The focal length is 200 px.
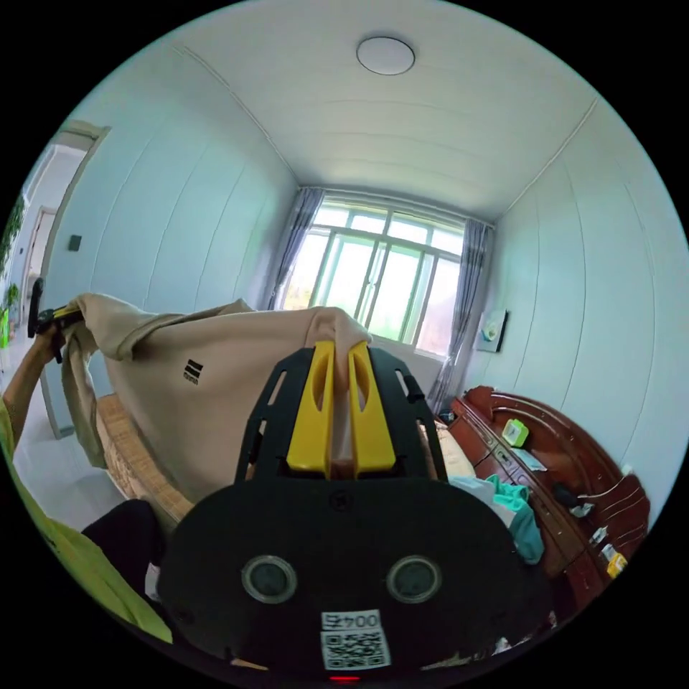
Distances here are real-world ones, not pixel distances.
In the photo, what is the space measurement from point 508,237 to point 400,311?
1.78m

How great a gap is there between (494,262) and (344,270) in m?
2.11

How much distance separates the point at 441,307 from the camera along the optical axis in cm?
249.1

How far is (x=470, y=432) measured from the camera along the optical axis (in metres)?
1.43

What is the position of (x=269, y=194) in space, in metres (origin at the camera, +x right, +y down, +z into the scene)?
(-0.999, -2.015, 2.042)

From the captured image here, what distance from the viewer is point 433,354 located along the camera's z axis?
2503 millimetres

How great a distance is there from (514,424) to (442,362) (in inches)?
56.38

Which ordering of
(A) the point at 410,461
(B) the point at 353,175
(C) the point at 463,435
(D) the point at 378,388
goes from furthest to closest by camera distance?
(B) the point at 353,175 > (C) the point at 463,435 > (D) the point at 378,388 > (A) the point at 410,461

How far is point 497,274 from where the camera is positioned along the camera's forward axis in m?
2.01

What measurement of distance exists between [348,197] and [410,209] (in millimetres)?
955

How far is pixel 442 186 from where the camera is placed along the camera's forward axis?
1865 millimetres

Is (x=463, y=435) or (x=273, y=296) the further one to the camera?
(x=273, y=296)

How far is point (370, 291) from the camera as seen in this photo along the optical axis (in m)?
2.69

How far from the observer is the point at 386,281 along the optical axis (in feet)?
8.70

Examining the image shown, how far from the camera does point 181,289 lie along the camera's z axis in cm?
142.7

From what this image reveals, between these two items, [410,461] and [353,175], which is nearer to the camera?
[410,461]

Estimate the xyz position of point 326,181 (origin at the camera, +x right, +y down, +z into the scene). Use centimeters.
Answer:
(-28.8, -251.7, 238.6)

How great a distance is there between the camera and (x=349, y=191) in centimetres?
248.1

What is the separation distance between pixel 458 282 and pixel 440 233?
84.0cm

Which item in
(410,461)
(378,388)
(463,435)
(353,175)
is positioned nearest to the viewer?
(410,461)

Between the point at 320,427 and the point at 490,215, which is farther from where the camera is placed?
the point at 490,215

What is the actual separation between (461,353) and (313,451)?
8.941 ft

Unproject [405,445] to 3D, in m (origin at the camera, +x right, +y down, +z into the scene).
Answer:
(0.021, 0.034, 0.064)
